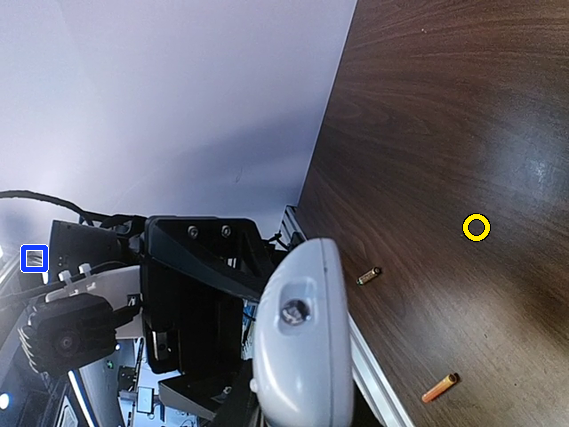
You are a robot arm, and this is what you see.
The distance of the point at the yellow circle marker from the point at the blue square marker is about 99.8 cm.
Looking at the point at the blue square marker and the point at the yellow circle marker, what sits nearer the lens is the point at the yellow circle marker.
